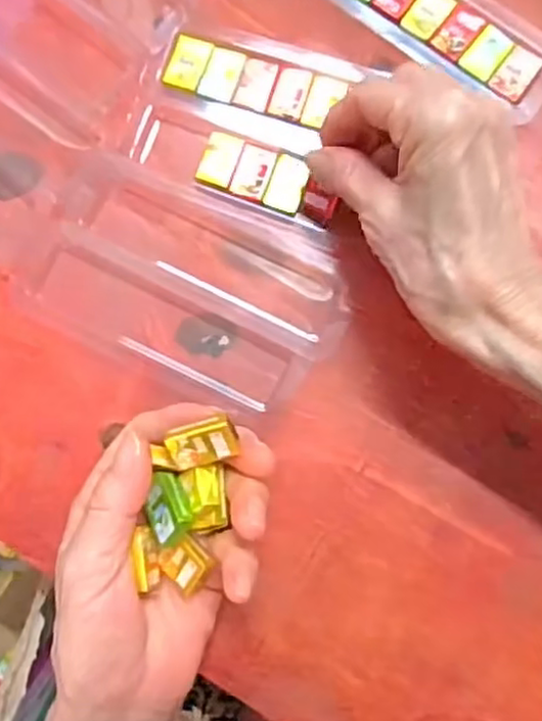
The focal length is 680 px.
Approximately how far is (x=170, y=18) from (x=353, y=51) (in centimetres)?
9.2

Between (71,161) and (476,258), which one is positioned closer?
(476,258)

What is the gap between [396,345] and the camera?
0.31m

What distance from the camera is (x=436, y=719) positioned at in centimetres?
29.3

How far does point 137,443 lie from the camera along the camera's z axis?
0.804 feet

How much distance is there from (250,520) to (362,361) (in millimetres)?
101

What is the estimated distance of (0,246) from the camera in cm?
32.4

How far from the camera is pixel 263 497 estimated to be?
0.26 meters

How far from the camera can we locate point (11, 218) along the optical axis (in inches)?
12.81

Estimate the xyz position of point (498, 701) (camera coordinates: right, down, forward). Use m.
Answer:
(0.098, 0.147, 0.293)

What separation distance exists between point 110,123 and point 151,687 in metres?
0.25

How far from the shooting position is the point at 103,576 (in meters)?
0.25

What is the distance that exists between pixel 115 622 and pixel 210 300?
146 mm

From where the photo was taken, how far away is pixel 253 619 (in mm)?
303

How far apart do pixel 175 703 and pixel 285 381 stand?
14.1 centimetres

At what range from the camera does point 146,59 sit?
0.33m

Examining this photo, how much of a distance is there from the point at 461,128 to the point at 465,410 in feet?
0.43

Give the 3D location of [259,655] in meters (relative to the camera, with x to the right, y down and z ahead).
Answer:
(-0.005, 0.131, 0.302)

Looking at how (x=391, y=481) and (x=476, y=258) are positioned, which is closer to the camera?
(x=476, y=258)

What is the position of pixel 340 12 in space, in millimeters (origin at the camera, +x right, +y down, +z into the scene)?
(34, -171, 333)

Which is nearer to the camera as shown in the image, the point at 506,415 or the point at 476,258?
the point at 476,258
